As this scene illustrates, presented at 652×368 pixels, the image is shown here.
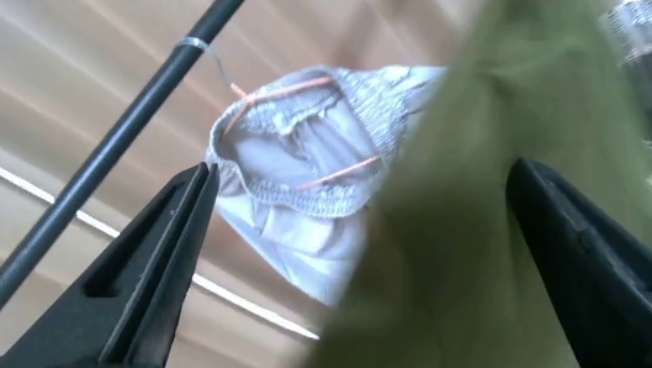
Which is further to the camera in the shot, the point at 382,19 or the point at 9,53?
the point at 382,19

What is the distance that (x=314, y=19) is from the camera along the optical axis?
66.1 centimetres

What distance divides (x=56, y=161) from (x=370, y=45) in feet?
1.726

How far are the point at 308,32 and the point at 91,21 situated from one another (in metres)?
0.310

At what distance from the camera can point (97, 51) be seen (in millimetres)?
520

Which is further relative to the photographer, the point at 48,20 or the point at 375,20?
the point at 375,20

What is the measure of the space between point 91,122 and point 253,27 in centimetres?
26.6

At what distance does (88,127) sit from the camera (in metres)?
0.531

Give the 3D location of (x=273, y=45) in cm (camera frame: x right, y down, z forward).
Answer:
(-8.4, -21.9, 63.3)

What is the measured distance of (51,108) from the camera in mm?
506

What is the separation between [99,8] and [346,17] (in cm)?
37.5

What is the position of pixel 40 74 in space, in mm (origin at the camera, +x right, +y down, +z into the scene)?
(-352, -134, 494)

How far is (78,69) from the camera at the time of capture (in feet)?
1.680

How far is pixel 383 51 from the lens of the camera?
740mm

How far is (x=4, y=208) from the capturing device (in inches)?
19.46

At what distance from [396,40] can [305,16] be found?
0.193 m

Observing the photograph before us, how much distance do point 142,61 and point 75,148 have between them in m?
0.146

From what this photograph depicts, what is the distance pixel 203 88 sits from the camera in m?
0.592

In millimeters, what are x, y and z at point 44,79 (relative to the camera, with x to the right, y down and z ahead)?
(-348, -129, 497)

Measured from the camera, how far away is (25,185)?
505 millimetres
